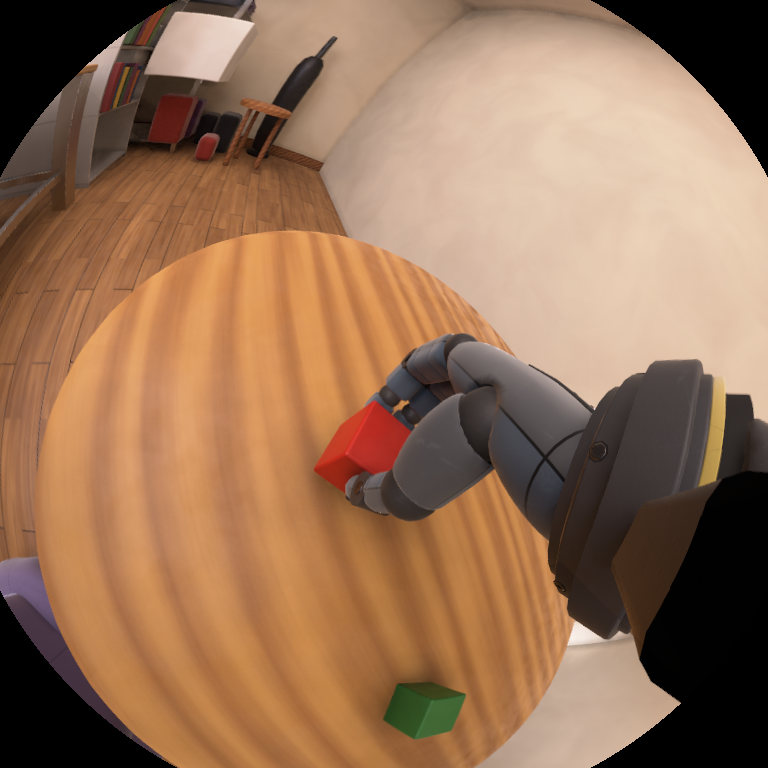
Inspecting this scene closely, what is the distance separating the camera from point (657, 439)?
0.90 inches

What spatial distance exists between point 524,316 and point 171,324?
3.255ft

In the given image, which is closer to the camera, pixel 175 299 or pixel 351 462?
pixel 351 462

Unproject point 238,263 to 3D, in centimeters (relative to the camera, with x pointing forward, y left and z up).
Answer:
(21.7, 14.6, 12.1)

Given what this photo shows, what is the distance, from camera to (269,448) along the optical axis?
0.163 metres

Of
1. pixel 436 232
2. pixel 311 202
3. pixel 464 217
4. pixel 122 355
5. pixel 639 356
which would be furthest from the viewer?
pixel 311 202

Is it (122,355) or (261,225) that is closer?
(122,355)

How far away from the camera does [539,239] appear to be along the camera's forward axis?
0.765 m

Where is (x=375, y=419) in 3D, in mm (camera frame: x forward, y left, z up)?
(146, 5, -20)

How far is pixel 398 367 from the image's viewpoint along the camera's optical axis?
15.7cm

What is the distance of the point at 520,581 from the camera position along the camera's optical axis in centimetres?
24.0

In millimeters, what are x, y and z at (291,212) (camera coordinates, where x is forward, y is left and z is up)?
(1440, 625, 1160)

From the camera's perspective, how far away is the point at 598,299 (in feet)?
2.077

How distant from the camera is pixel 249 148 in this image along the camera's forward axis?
157.6cm

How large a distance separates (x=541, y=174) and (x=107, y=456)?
135.4cm

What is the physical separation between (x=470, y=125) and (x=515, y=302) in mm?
1105

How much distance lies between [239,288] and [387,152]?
1968 millimetres

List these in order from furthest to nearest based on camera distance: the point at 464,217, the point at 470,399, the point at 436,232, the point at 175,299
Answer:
the point at 436,232
the point at 464,217
the point at 175,299
the point at 470,399

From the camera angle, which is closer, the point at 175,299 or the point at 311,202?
the point at 175,299

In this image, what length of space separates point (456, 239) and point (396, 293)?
91.1cm

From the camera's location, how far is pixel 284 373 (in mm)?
198

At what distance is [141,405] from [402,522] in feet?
0.695

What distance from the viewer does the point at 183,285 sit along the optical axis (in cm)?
16.8
